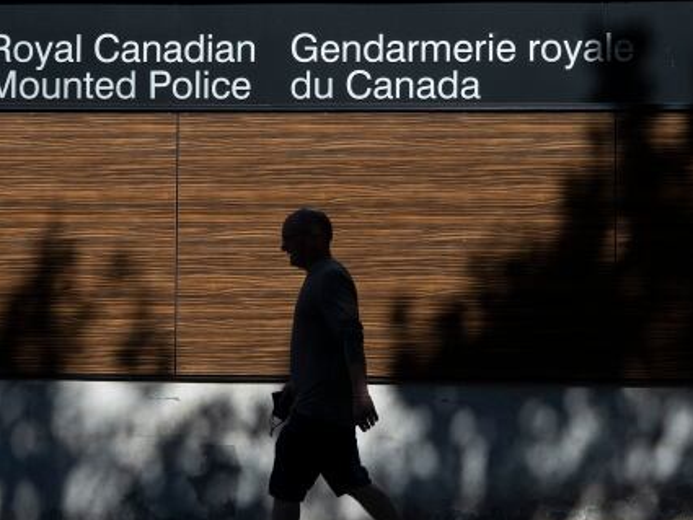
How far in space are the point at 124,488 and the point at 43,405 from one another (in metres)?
0.76

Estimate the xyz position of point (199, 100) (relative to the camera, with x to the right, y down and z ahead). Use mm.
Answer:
(-978, -1065, 19357)

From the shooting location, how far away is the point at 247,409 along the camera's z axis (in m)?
18.8

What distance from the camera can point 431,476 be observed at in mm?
18714

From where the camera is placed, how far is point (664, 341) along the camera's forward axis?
18.9 m

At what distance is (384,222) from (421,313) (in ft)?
2.14

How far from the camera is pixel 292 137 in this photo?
62.8 feet

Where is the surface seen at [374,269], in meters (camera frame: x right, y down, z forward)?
(0.18, 0.06, 19.02)

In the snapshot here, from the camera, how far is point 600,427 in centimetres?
1877

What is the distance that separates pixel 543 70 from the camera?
1938 centimetres

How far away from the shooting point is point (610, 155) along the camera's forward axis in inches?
751

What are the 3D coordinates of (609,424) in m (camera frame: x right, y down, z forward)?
(1.69, 1.06, 18.78)

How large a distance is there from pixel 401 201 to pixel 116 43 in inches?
87.9

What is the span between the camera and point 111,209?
1907cm

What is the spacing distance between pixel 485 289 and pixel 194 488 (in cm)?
230

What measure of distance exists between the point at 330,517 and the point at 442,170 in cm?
240

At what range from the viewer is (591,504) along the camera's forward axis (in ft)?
61.5

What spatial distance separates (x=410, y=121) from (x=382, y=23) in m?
0.79
